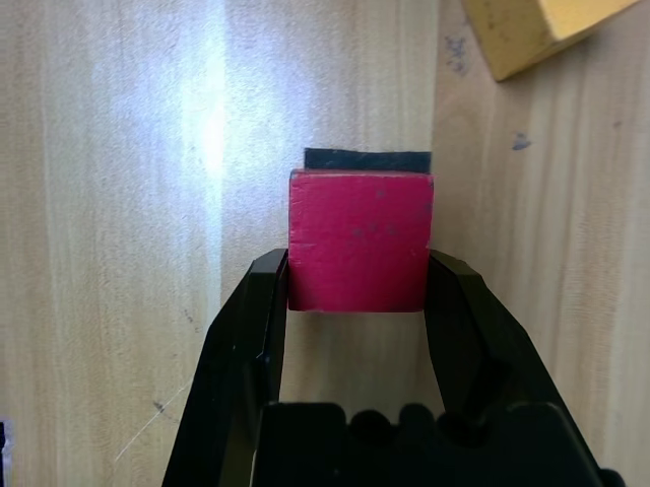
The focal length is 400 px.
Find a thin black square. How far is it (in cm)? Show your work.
Pixel: (368, 158)
Edge pixels: (303, 159), (430, 162)
Size in the image = √((430 - 303)² + (162 - 159)²) = 127 px
Actual size ≈ 4.8 cm
Depth = focal length × actual size / size in the image = 400 × 4.8 / 127 = 15.1 cm
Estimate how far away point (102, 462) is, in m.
0.167
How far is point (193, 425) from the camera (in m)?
0.066
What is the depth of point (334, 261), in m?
0.116
